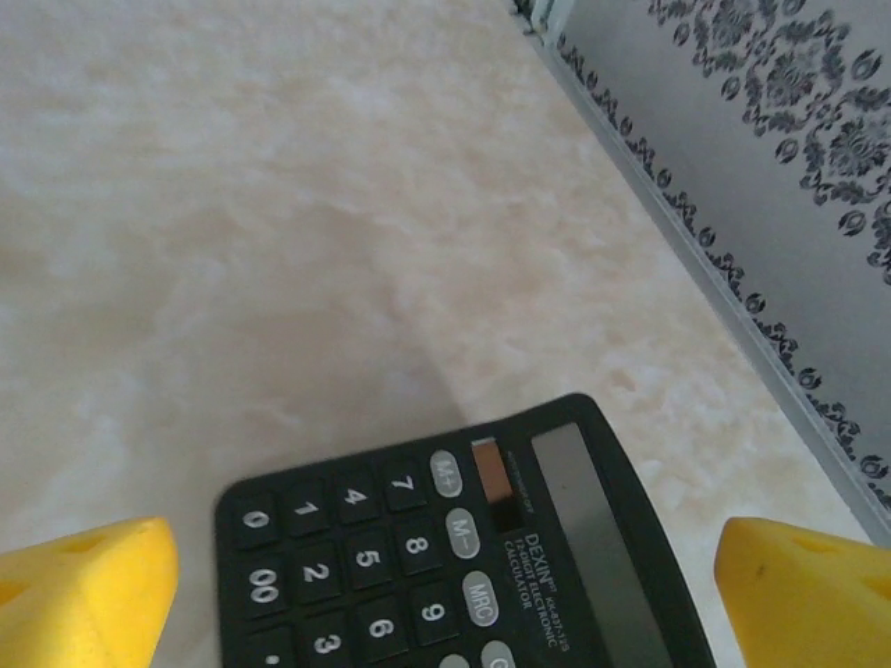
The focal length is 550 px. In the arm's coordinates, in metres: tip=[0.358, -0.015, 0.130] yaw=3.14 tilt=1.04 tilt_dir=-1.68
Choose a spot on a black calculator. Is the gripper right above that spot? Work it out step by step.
Black calculator: at (460, 557)
Spot straight below the gripper: (392, 617)
Error right in the image ≈ 0.022 m
Error up in the image ≈ 0.018 m
Image right, in the arm's axes = (cos(yaw), sin(yaw)) = (cos(3.14), sin(3.14)) = (-1.000, 0.002)
Image up, in the arm's axes = (-sin(yaw), cos(yaw)) = (-0.002, -1.000)
Move = error right · image right + error up · image up = 0.022 · (-1.000, 0.002) + 0.018 · (-0.002, -1.000) = (-0.022, -0.018) m
New position = tip + move = (0.358, -0.015) + (-0.022, -0.018) = (0.336, -0.033) m
Length of the move = √((-0.022)² + (-0.018)²) = 0.028 m
Lined up (within 0.02 m)? 0.028 ≥ 0.02, so no
